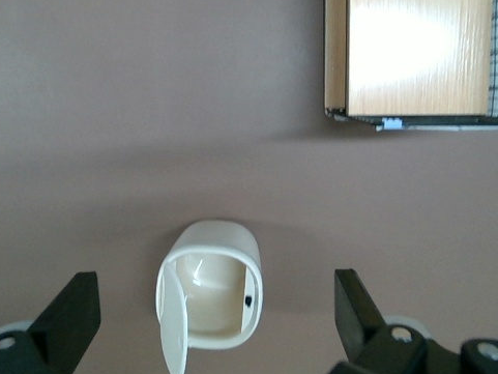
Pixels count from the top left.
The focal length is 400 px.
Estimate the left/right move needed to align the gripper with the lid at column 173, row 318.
Left: 0.079 m
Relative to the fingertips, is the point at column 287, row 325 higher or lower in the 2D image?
Lower
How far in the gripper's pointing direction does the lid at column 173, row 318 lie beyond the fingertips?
Roughly 0.297 m
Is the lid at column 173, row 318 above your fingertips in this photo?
No
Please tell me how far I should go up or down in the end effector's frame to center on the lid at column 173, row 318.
Down: 0.213 m
